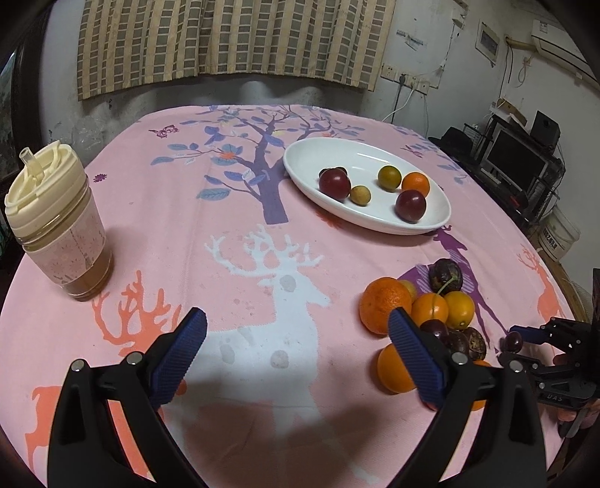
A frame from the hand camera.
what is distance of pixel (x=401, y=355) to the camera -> Estimated at 90 mm.
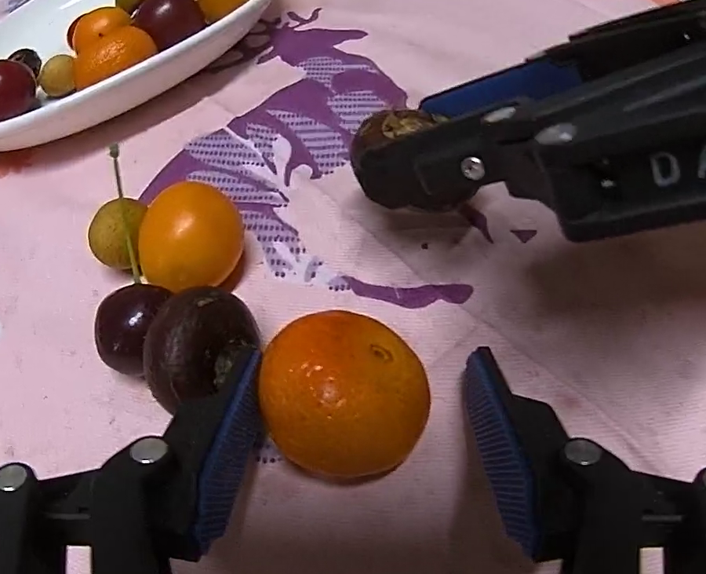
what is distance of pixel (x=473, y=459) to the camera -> Estimated at 121 mm.
